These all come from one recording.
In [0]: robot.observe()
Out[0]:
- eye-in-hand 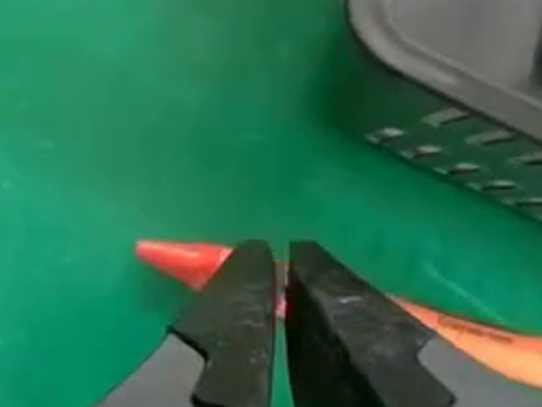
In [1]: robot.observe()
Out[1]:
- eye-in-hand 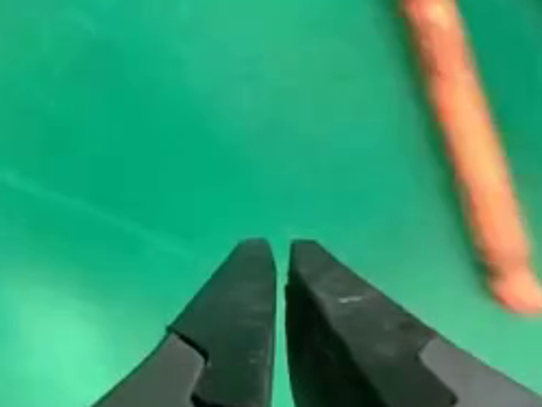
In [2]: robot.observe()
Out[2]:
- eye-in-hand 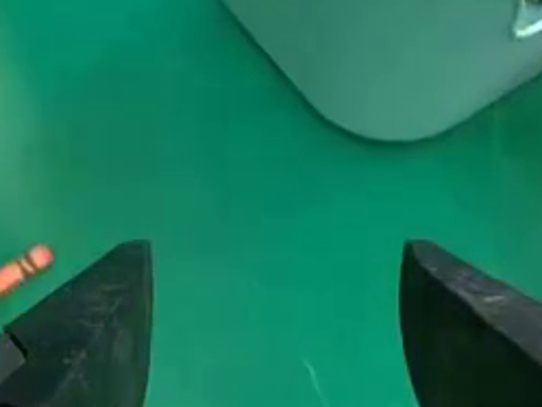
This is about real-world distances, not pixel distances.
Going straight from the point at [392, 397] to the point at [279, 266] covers 0.064 metres.
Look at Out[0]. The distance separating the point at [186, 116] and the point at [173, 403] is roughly 0.072 metres.
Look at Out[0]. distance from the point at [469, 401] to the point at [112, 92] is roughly 0.082 metres
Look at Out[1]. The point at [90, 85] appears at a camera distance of 0.135 metres.
